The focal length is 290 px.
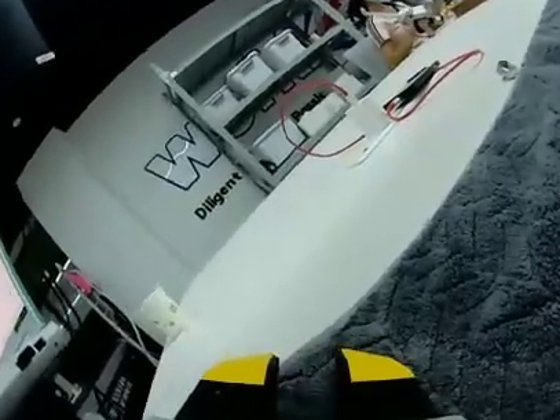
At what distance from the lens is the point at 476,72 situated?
0.896 ft

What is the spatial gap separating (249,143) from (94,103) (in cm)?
149.2

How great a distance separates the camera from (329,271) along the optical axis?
0.213 m

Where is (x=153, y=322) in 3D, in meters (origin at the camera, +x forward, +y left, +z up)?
(0.445, 0.223, -0.191)

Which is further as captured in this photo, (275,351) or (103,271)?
(103,271)

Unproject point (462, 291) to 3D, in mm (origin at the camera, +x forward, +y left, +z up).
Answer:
(94, -71, -31)

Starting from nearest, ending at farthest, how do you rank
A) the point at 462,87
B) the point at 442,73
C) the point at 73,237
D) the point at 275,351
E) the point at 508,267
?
the point at 508,267 → the point at 275,351 → the point at 462,87 → the point at 442,73 → the point at 73,237

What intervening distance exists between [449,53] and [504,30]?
19.5cm

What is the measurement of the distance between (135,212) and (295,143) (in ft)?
4.460

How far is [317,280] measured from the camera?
21.8 cm

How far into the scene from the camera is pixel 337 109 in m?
2.385

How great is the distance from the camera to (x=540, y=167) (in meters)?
0.096

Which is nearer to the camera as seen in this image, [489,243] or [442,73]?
[489,243]

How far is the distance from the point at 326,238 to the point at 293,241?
0.084m

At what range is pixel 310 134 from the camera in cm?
228.5

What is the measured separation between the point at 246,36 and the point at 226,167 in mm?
1110

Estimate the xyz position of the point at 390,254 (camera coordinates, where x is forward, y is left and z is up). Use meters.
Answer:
(0.165, -0.066, -0.026)

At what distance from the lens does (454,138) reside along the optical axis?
0.205 m

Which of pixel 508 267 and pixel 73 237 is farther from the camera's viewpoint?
pixel 73 237

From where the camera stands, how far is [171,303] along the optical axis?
46.7cm

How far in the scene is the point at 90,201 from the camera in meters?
1.973

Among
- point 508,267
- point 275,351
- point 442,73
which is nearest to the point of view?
point 508,267
